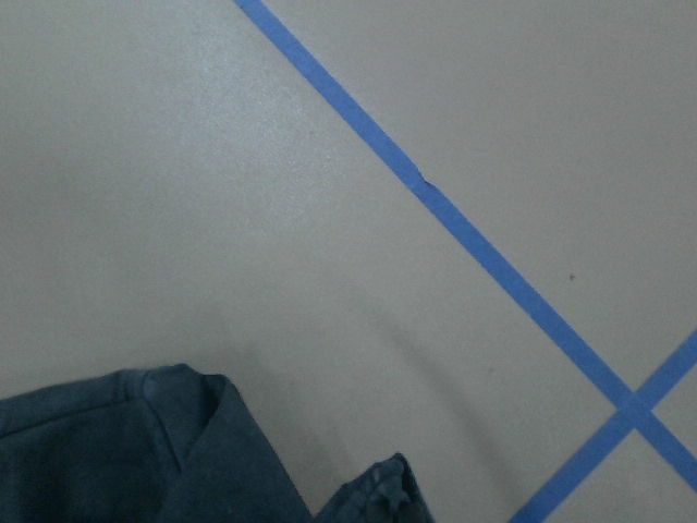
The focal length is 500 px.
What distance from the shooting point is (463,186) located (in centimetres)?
22.9

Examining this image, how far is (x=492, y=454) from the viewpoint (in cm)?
20.9

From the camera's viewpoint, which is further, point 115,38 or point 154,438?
point 115,38

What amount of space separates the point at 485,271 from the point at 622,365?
0.070 meters

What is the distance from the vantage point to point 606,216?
22.6 cm

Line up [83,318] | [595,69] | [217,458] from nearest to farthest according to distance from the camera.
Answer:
[217,458]
[83,318]
[595,69]

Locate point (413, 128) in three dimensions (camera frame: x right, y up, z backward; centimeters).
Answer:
(2.9, 6.1, -23.4)

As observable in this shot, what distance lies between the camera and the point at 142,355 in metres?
0.214

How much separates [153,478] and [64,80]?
0.186 m

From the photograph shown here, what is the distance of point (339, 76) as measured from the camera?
0.238m

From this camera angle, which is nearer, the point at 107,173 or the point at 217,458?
the point at 217,458

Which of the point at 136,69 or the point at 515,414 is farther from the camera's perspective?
the point at 136,69

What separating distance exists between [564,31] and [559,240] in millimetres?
103

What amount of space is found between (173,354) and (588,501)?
18.3cm

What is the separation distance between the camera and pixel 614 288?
22.1cm

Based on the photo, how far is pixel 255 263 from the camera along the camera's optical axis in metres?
0.223

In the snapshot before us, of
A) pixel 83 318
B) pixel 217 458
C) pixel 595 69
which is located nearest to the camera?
pixel 217 458

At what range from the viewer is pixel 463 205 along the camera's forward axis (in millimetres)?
227

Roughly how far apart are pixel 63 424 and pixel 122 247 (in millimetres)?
76

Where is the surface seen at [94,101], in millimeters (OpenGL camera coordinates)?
(-120, 74, -237)

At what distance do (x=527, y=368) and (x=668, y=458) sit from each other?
6.7 centimetres

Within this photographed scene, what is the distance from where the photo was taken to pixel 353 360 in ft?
0.709

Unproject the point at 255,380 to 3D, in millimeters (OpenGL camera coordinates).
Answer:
(-40, -51, -214)
